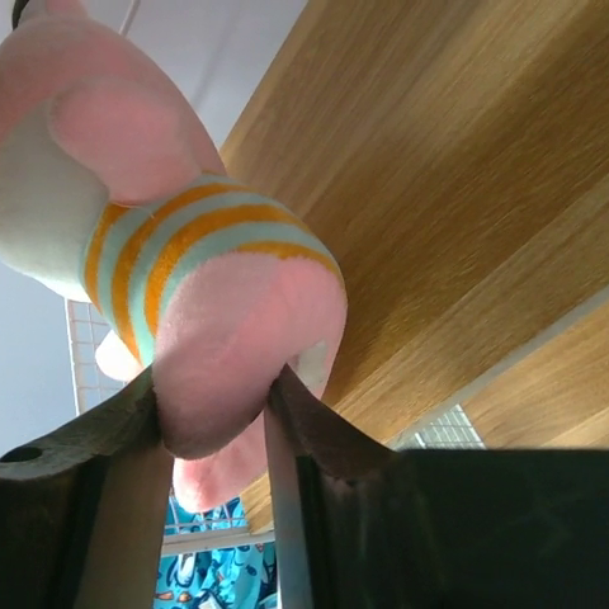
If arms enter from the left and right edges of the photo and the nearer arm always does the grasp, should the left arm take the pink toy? yes
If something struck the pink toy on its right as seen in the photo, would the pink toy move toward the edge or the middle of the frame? the edge
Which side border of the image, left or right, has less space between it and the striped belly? left
